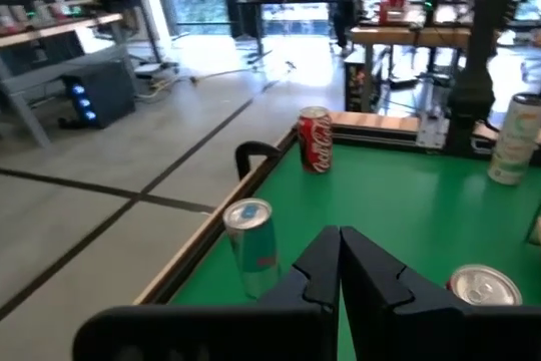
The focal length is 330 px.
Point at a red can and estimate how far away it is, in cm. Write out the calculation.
Pixel: (315, 119)
Edge pixels: (313, 106), (316, 172)
Size in the image = sqrt((316 - 313)**2 + (172 - 106)**2) = 66 px
Real size ~ 14.3 cm
Distance from the camera = focal length * real size / size in the image = 330 * 14.3 / 66 = 71.5 cm
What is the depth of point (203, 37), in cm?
551.3
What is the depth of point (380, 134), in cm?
79.6
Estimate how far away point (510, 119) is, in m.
0.543
